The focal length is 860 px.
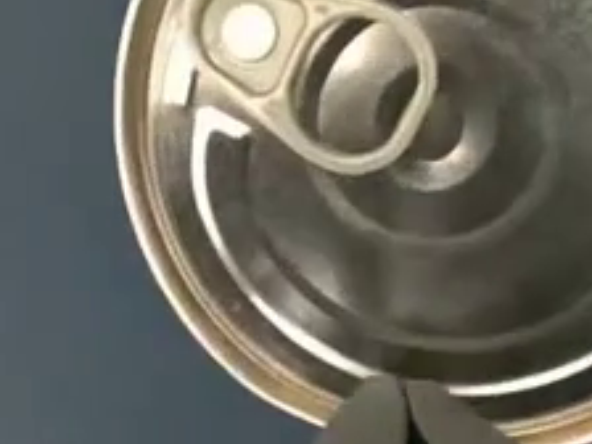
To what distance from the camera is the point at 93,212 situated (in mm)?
170

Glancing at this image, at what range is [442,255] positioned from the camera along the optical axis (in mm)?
142

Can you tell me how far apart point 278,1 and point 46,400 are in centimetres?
10.0

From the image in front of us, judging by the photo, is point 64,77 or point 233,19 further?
point 64,77

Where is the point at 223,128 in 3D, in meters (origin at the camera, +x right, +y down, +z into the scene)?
(-0.012, -0.015, 0.145)

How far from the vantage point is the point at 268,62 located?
0.14 meters

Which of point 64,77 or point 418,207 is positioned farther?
point 64,77

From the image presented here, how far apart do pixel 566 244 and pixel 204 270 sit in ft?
0.20

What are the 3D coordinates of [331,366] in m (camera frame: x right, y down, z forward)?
(0.006, 0.025, 0.145)

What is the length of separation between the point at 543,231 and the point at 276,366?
0.05 metres

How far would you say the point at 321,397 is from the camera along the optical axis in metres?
0.14

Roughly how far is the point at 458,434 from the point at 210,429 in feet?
0.32

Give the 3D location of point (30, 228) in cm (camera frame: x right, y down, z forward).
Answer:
(-5.3, 0.2, 17.4)

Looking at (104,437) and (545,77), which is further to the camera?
(104,437)

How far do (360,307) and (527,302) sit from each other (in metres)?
0.03

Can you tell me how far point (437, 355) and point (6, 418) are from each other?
3.89 inches

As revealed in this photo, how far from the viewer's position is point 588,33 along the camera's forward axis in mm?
129

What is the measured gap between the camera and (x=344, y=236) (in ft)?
0.48

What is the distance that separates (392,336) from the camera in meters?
0.14

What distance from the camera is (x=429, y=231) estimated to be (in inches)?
5.60

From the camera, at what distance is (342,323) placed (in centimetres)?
14.6
